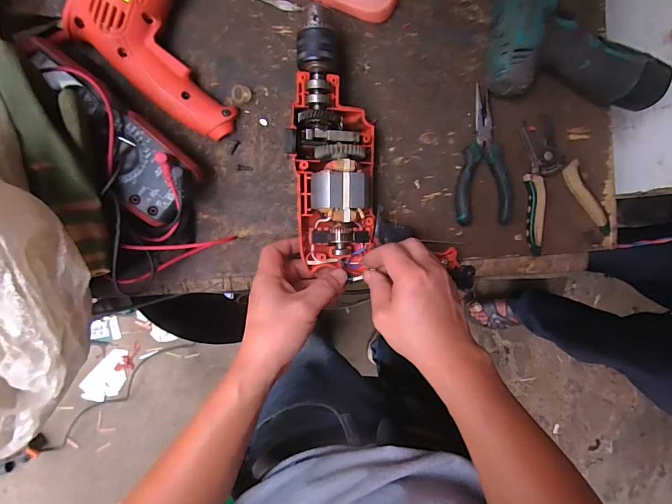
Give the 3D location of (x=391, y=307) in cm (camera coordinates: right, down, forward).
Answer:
(4.9, 4.8, 33.4)

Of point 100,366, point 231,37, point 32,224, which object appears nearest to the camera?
point 32,224

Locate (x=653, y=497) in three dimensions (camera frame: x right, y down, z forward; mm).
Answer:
(1155, 891, 1349)

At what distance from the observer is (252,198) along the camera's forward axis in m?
0.428

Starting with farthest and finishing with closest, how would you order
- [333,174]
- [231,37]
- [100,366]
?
1. [100,366]
2. [231,37]
3. [333,174]

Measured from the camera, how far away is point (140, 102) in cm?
41.7

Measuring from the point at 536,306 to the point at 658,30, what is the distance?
72.0 cm

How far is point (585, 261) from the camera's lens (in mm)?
470

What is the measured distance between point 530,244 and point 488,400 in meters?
0.215

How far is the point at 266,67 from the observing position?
0.423 meters

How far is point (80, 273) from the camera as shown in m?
0.318

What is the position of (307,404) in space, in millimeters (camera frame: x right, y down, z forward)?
(-34, 189, 480)

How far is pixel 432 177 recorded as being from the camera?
1.453ft

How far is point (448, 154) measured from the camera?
17.49 inches

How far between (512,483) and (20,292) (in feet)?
1.277

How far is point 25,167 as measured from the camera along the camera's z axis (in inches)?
12.74

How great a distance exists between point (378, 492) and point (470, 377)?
0.394 ft

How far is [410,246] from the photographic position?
0.367 meters

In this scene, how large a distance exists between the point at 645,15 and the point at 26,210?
69.2cm

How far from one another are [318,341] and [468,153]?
0.457 meters

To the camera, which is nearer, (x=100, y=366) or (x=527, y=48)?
(x=527, y=48)

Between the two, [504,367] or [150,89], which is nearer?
[150,89]

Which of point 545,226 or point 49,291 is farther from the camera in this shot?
point 545,226
